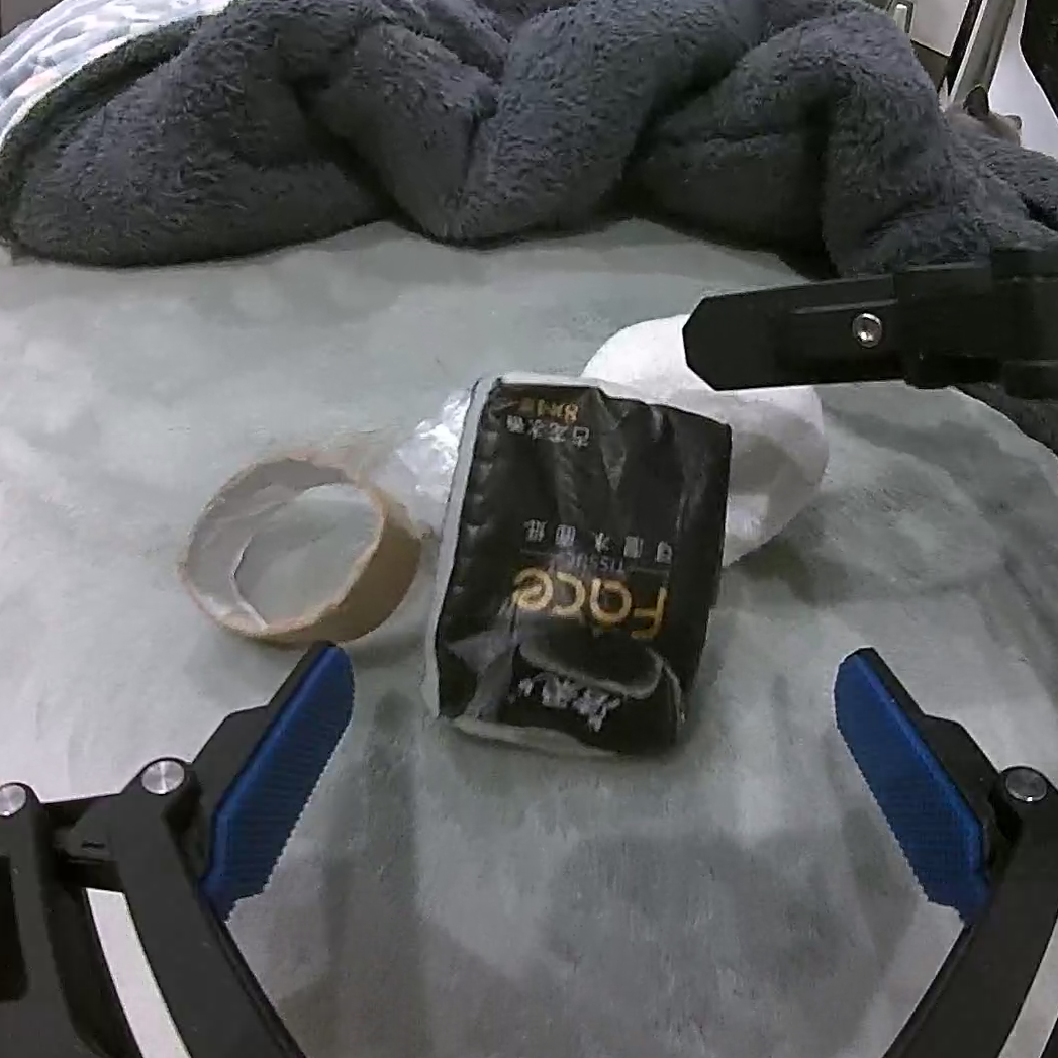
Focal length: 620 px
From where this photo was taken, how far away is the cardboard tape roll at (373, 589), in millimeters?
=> approx. 123 mm
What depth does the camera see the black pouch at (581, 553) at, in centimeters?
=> approx. 11.9 cm
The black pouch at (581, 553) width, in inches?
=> approx. 2.2 in
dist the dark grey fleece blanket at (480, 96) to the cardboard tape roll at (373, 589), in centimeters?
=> approx. 26.2 cm
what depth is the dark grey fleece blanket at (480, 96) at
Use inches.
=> approx. 10.7 in
